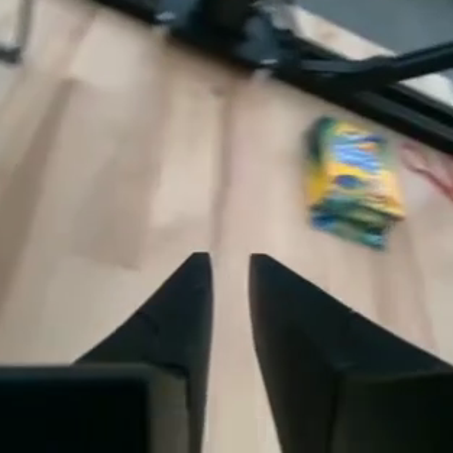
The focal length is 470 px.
Operator: How wide is the box @ 353,190 where the fingers would close on it? No need to be exact. Tell me briefly.
Robot: Just about 80 mm.
Operator: How far is the box @ 353,190 from where the picture was taken? No need to be exact. Tell me briefly.
Robot: It's roughly 379 mm from the lens.
